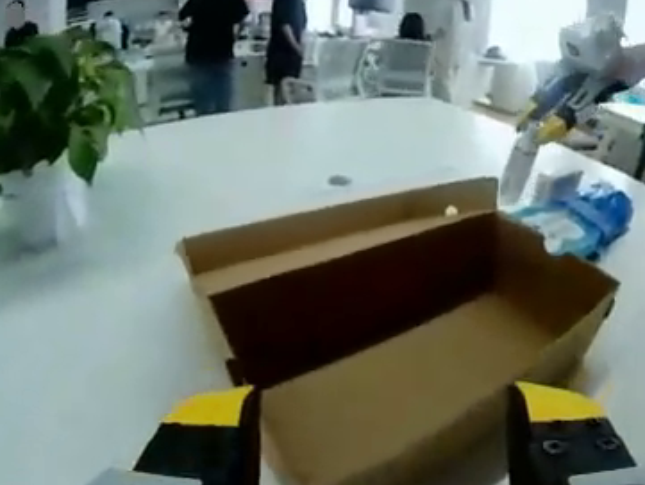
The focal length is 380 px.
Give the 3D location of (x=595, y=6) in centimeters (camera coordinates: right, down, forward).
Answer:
(340.0, -307.8, 319.4)

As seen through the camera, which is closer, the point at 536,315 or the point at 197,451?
the point at 197,451

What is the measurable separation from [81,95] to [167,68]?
267.6 cm

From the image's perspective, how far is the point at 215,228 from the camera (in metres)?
0.500

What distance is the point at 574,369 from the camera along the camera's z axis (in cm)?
27.7

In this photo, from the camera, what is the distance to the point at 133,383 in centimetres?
28.4

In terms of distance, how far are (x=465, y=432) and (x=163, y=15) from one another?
6.532 metres

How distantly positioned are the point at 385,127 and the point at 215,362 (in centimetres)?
75.6

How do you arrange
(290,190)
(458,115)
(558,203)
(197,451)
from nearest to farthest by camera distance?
(197,451)
(558,203)
(290,190)
(458,115)

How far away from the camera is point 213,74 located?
2.528m

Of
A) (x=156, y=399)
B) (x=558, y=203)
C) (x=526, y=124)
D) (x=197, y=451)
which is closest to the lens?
(x=197, y=451)

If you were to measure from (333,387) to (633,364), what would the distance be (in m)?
0.297

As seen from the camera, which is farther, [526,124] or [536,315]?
[526,124]

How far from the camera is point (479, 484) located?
206mm

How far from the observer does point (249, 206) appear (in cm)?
55.2

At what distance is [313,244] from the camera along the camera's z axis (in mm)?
443

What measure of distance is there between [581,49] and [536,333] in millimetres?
338

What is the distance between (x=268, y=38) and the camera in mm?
2595

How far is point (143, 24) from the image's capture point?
484.6cm

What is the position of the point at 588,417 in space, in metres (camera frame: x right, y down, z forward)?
(0.069, 0.049, 0.075)

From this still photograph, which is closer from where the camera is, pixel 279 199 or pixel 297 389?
pixel 297 389

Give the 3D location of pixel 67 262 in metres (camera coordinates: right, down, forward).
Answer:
(-0.351, 0.031, 0.427)

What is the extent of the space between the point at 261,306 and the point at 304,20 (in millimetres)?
2881
